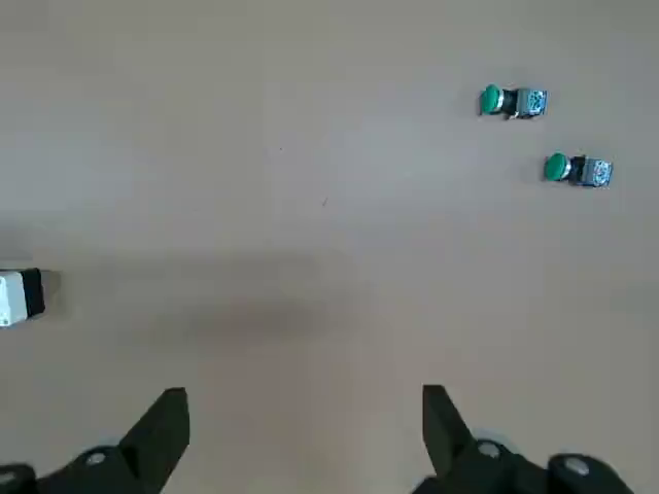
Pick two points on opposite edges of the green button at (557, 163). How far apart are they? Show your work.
True span ≈ 3.7 cm
Edges: (557, 153), (557, 180)
Apparent span = 180 − 153 = 27 px
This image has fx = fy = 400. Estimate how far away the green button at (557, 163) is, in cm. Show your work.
Depth = focal length × true span / apparent span = 400 × 3.7 / 27 = 54.8 cm
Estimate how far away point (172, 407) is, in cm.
13.2
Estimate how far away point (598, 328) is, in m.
0.598
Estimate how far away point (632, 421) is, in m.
0.617
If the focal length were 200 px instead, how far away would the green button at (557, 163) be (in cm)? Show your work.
Depth = focal length × true span / apparent span = 200 × 3.7 / 27 = 27.4 cm
